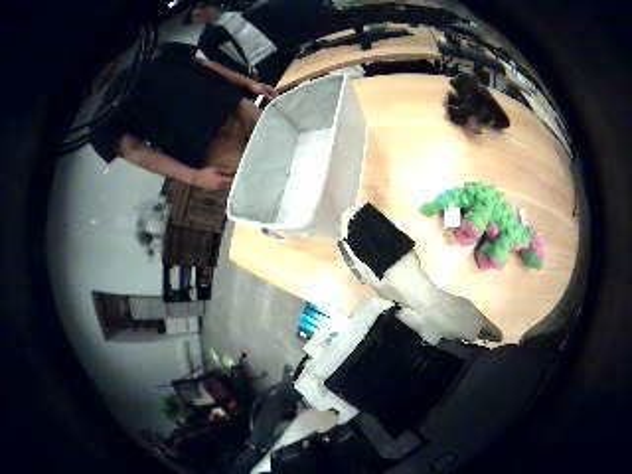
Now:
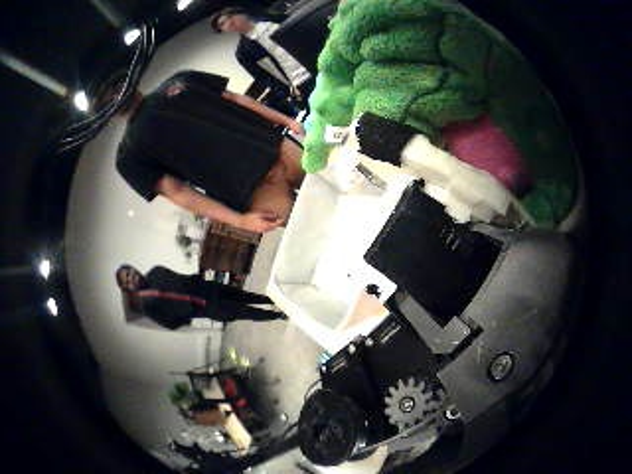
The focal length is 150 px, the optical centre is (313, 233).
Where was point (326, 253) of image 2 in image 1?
[289, 191]
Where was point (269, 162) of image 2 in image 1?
[225, 114]
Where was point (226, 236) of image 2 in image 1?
[187, 226]
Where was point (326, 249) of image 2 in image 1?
[289, 187]
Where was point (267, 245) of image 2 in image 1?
[232, 233]
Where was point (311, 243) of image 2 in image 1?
[271, 178]
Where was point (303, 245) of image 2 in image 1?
[262, 178]
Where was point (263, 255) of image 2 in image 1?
[229, 244]
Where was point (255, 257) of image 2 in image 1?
[221, 248]
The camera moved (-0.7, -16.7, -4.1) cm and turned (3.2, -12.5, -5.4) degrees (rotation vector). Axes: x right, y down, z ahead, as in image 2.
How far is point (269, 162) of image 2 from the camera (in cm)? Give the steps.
Same point in image 1: (225, 114)
Lens distortion: too large to triangulate
Depth ≈ 48.2 cm
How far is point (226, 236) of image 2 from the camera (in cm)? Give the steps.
Same point in image 1: (187, 226)
Lens distortion: too large to triangulate
Depth ≈ 210.9 cm
